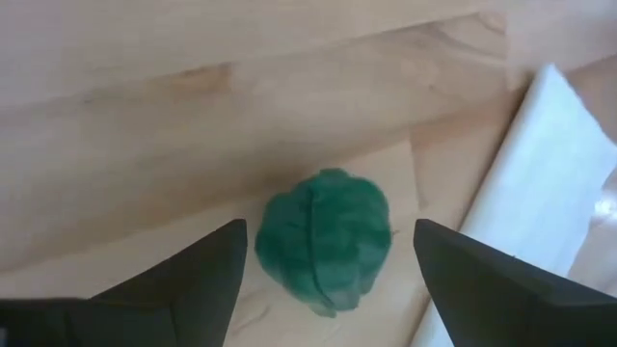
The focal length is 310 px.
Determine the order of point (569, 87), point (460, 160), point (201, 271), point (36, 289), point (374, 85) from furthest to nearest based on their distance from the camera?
point (569, 87) → point (460, 160) → point (374, 85) → point (36, 289) → point (201, 271)

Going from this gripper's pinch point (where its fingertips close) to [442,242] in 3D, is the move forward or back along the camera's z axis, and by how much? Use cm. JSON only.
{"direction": "back", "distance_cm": 2.0}

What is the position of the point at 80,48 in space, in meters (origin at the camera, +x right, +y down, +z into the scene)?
(-0.070, -0.039, 0.097)

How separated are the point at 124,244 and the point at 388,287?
0.13m

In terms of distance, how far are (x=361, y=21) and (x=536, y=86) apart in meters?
0.12

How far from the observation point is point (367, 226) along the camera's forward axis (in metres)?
0.10

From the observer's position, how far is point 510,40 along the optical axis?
0.17 meters

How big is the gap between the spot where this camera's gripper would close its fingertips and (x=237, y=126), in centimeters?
5.4

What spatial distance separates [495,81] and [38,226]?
0.22 meters

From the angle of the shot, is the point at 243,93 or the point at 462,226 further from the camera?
the point at 462,226

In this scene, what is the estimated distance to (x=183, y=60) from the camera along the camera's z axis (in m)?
0.11

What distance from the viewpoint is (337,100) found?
0.447ft

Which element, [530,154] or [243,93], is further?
[530,154]

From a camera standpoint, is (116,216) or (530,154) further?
(530,154)

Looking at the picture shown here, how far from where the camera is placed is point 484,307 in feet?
0.24

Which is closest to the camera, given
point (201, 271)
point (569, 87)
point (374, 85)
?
point (201, 271)

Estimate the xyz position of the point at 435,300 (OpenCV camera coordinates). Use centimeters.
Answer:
(3.9, 3.8, 9.4)

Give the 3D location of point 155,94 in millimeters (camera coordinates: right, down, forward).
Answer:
(-52, -28, 108)

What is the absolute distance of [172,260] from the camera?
73 mm

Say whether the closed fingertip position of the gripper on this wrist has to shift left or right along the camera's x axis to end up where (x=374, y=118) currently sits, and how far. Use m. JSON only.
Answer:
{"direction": "right", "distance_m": 0.021}

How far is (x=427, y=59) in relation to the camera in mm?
151

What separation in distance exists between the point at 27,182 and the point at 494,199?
8.56 inches

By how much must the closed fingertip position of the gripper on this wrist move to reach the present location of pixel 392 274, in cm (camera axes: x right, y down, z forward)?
(3.7, 3.6, 6.3)

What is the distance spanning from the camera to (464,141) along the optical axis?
0.565 ft

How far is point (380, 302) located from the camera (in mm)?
173

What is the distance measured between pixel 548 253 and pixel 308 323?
0.605 feet

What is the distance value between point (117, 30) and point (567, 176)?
272mm
